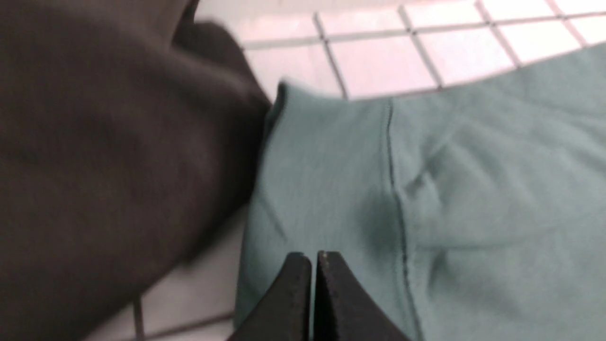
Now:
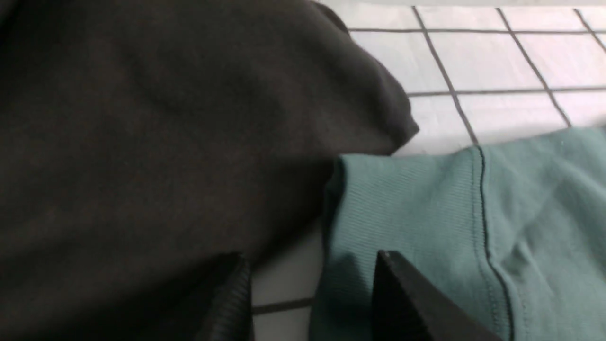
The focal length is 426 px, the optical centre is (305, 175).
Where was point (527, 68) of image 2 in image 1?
[423, 67]
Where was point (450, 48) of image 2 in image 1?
[349, 55]
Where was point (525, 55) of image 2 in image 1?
[423, 54]
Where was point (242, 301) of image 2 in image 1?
on the gripper
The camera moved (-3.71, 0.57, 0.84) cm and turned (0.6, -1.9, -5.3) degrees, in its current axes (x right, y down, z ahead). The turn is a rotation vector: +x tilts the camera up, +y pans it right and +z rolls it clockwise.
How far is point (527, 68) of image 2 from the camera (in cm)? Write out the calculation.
In image 1: (423, 67)
Lens distortion: small
Corrected for the turn = (423, 67) rotated by (-0.6, 1.9, 5.3) degrees = (447, 83)
Parallax in x = 447 - 527 = -80 px
Pixels from centre = 447 - 305 = 142 px
Depth = (focal length * move right - pixels from centre * move ahead) / parallax = (426 * (-3.71) - 142 * 0.84) / (-80) = (-1580.46 - 119.28) / (-80) = -1699.74 / (-80) = 21.2 cm
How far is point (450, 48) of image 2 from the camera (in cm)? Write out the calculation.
In image 1: (349, 55)
Lens distortion: small
Corrected for the turn = (349, 55) rotated by (-0.6, 1.9, 5.3) degrees = (374, 65)
Parallax in x = 374 - 450 = -76 px
Pixels from centre = 374 - 305 = 69 px
Depth = (focal length * move right - pixels from centre * move ahead) / parallax = (426 * (-3.71) - 69 * 0.84) / (-76) = (-1580.46 - 57.96) / (-76) = -1638.42 / (-76) = 21.6 cm
